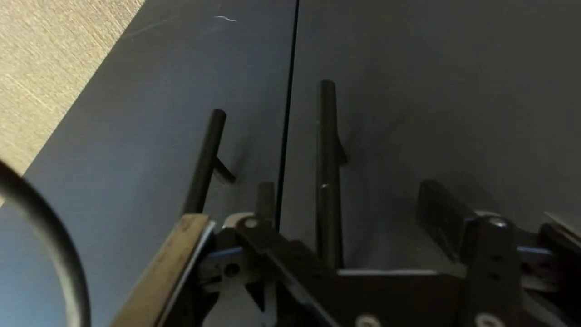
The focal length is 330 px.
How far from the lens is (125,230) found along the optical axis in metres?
0.25

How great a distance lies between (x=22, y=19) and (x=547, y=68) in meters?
1.10

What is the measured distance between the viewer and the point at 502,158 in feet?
0.56

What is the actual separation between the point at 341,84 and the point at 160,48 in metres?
0.30

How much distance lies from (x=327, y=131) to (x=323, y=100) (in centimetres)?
2.7

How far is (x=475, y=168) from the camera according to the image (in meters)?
0.17

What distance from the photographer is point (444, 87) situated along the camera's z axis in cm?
21.8

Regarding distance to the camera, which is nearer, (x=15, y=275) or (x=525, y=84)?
(x=525, y=84)

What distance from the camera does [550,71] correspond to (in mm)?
194

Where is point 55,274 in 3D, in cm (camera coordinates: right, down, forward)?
(-17.2, 8.1, 24.4)

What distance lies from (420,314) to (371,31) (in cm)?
26.2

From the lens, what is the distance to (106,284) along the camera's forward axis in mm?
219

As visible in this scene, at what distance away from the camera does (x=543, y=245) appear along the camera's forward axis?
115mm

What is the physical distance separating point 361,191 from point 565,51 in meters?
0.15

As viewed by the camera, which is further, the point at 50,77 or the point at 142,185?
the point at 50,77

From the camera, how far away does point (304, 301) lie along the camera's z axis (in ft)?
0.29

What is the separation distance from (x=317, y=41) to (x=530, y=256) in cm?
25.7

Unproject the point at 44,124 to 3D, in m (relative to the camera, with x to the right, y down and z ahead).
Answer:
(-0.840, -0.136, 1.137)

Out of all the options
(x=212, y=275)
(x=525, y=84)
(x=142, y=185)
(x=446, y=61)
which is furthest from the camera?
(x=142, y=185)

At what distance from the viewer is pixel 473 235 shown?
0.12 meters

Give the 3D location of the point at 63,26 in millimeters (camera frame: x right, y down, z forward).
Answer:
(-586, -355, 860)

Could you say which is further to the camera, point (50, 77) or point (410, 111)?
point (50, 77)

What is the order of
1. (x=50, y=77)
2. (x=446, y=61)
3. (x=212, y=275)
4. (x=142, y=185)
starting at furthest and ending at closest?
(x=50, y=77), (x=142, y=185), (x=446, y=61), (x=212, y=275)
